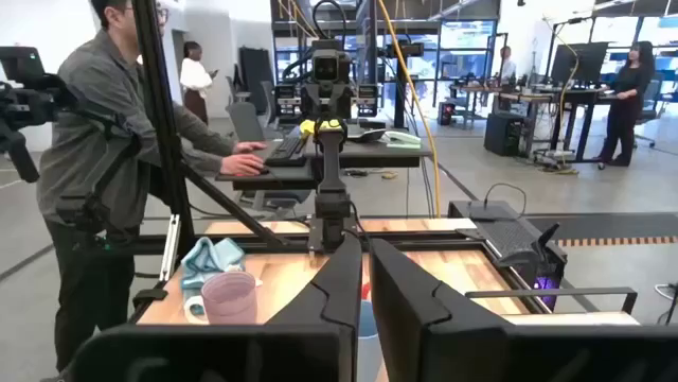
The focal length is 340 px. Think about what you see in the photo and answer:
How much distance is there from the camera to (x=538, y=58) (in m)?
4.619

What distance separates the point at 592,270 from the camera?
7.314ft

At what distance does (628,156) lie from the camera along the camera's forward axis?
4075 mm

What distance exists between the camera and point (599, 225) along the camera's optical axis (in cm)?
276.2

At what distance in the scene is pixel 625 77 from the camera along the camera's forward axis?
3821 mm

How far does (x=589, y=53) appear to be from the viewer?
13.051 ft

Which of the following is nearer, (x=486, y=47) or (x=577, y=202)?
(x=577, y=202)

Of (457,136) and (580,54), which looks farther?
(457,136)

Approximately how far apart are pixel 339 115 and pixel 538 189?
360.2 centimetres

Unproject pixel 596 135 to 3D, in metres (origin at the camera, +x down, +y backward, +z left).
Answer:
(-0.814, -4.763, -3.631)

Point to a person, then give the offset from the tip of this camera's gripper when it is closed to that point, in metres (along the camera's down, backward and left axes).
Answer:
(101,138), offset (-0.160, -0.766, 0.612)

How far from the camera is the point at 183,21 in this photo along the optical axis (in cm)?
489.9

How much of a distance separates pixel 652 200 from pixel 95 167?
14.054 ft

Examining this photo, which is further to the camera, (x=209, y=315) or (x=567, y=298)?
(x=567, y=298)

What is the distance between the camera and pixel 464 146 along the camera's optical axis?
5.097 metres

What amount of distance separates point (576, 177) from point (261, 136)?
11.593 feet

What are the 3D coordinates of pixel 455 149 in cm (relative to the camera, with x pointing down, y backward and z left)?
(-64.8, -500.8, -172.1)

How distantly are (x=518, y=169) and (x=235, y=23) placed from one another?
4299 millimetres
